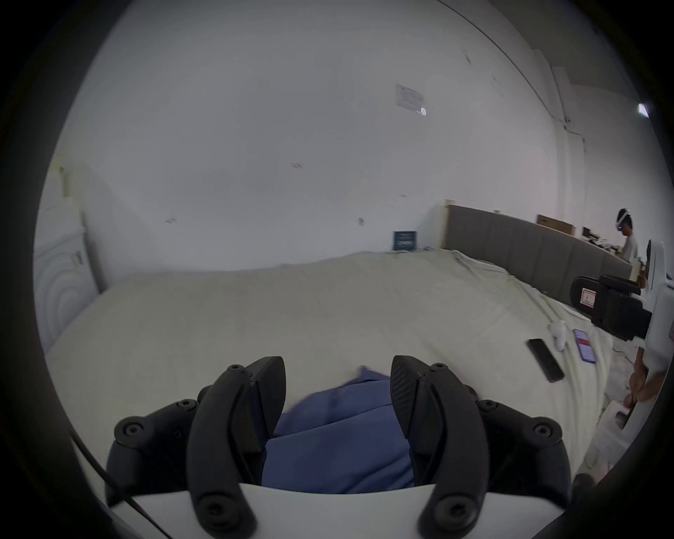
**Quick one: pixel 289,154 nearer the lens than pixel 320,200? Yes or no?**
Yes

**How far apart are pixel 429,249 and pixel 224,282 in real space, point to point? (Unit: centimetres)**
113.6 centimetres

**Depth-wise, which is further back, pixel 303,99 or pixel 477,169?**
Pixel 477,169

